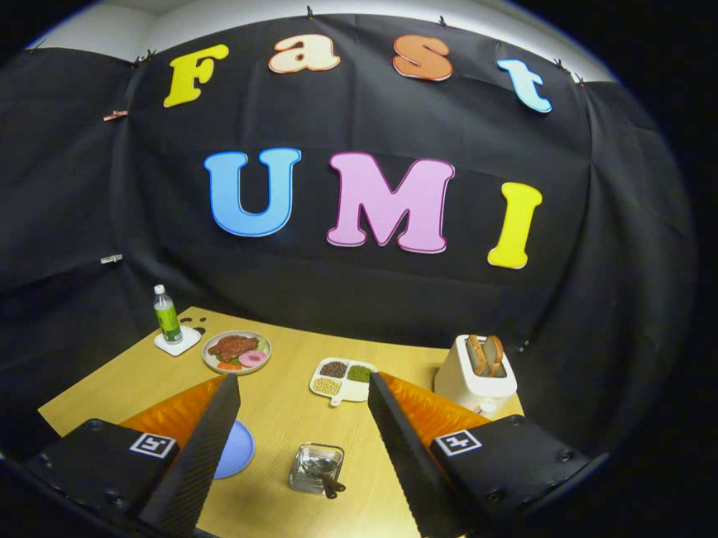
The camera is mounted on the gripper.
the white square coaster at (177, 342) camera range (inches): 26.3
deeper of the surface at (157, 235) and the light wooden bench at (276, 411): surface at (157, 235)
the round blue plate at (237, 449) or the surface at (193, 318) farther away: surface at (193, 318)
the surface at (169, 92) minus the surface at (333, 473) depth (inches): 10.8
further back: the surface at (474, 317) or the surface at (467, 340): surface at (474, 317)
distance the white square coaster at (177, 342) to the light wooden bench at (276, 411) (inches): 16.8
